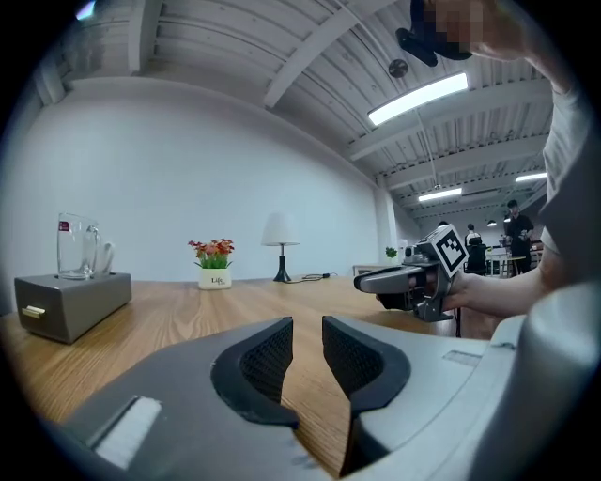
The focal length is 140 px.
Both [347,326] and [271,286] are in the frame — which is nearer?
[347,326]

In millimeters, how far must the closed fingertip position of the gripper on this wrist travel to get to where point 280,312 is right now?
218

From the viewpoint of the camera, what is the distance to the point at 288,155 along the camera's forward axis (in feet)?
5.048

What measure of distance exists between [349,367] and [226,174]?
145.4cm

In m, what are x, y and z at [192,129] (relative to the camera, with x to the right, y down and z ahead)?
(-1.040, -1.062, 0.920)

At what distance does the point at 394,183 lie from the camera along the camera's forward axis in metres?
2.726

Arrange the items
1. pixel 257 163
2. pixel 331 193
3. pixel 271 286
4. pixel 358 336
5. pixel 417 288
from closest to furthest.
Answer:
pixel 358 336 < pixel 417 288 < pixel 271 286 < pixel 257 163 < pixel 331 193

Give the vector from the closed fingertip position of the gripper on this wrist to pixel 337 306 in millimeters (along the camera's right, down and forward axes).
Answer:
(76, 107, 215)

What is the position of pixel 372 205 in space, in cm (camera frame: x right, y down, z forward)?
(137.3, -72.6, 261.8)

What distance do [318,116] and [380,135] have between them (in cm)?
94.9

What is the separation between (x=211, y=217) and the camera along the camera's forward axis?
104.2 centimetres

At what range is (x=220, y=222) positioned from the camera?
3.551 feet

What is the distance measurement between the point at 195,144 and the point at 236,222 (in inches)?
33.04

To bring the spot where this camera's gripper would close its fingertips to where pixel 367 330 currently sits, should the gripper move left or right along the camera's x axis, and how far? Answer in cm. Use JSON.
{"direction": "right", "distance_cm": 3.1}

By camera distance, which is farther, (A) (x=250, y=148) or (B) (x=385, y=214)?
(B) (x=385, y=214)

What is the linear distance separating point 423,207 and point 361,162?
10.169 ft

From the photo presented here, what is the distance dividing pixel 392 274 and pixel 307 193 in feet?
5.239

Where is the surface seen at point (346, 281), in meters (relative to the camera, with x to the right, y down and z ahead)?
(0.219, 0.205, 0.697)

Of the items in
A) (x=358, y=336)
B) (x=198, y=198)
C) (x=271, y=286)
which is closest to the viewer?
(x=358, y=336)

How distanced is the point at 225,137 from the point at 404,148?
114.74 inches

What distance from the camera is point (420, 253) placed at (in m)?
0.214

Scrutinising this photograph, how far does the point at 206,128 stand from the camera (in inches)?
39.17

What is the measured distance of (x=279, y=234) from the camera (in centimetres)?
71.7

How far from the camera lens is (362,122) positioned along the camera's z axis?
1.654 m

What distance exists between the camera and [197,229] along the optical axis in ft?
3.187

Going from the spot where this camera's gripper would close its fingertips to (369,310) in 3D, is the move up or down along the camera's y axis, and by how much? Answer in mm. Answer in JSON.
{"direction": "down", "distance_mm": 99}

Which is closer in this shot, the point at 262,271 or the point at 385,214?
the point at 262,271
